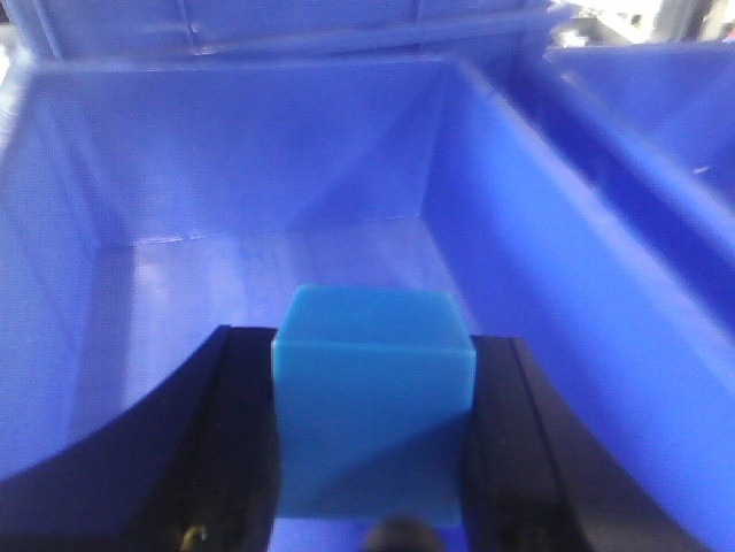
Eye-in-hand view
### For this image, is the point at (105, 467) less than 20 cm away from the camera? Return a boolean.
True

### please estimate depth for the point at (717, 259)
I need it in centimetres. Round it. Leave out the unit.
34

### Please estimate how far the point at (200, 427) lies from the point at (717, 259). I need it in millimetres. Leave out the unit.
353

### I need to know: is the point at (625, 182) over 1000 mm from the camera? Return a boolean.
False

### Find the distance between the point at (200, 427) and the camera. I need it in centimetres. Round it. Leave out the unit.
8

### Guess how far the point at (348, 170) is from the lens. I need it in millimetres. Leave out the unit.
528

